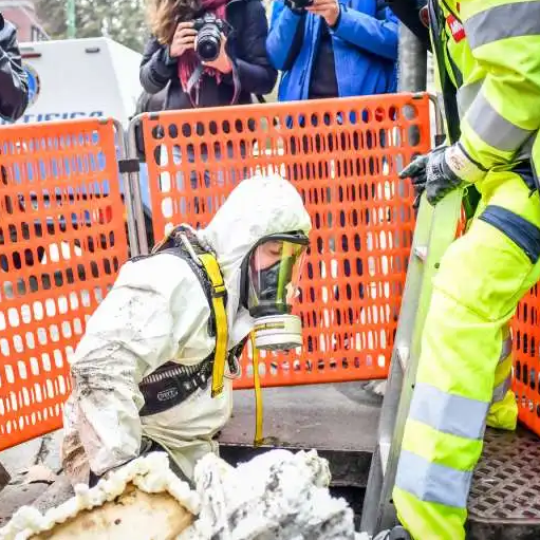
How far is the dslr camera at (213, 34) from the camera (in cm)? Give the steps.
Opposite edges: (210, 13), (210, 61)
Real size: about 23.1 cm
Apparent size = 61 - 13 = 48 px
Focal length: about 830 px
Depth = focal length * real size / apparent size = 830 * 23.1 / 48 = 399.4 cm
